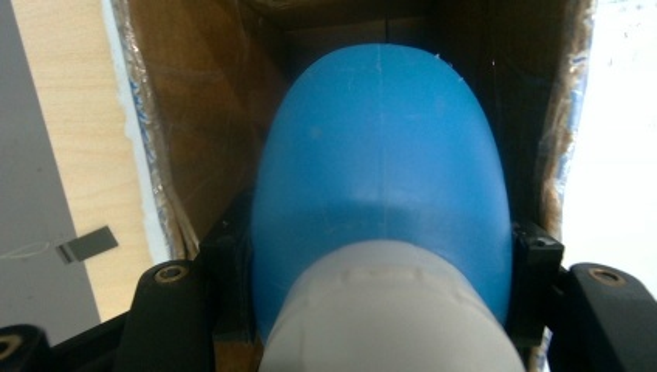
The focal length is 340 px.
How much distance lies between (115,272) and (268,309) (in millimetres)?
300

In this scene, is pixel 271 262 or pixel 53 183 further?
pixel 53 183

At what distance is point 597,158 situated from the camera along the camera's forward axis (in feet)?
0.77

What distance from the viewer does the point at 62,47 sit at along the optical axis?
26.3 cm

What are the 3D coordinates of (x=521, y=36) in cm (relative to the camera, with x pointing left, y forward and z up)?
(-5.2, 9.0, 4.0)

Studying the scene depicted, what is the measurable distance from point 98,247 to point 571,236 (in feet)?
1.30

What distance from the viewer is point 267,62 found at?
0.575 feet

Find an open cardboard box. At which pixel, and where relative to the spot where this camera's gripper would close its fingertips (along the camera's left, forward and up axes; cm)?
(202,117), offset (5.0, -0.6, 3.0)

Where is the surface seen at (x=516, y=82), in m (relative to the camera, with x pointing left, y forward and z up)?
(-0.052, 0.093, 0.029)

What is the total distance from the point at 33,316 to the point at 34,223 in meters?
0.34

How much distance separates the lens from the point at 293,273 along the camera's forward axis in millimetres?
75

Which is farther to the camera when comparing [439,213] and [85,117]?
[85,117]

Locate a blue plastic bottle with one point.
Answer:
(380, 179)

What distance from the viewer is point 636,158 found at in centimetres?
23.3

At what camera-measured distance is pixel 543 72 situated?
0.259 ft

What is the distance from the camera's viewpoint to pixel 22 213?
3.381 ft

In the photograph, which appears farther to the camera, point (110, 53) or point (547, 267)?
point (110, 53)

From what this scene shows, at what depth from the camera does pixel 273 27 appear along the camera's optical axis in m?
0.19

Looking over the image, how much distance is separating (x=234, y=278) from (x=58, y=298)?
4.541 feet
